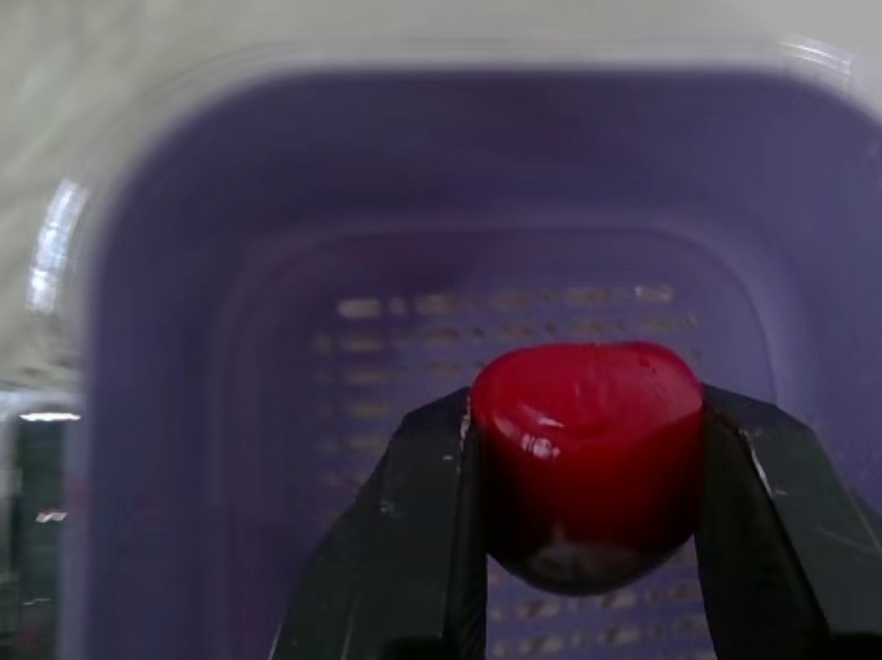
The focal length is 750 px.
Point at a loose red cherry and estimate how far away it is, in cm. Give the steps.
Position in the image: (586, 460)
Edges: (584, 346), (592, 594)
Span in the image = √((592 − 584)² + (594 − 346)²) = 248 px
True span ≈ 2.8 cm
Depth = focal length × true span ÷ span in the image = 750 × 2.8 ÷ 248 = 8.5 cm
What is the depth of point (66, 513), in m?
0.101
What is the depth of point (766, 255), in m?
0.189
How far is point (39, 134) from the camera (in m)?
0.191
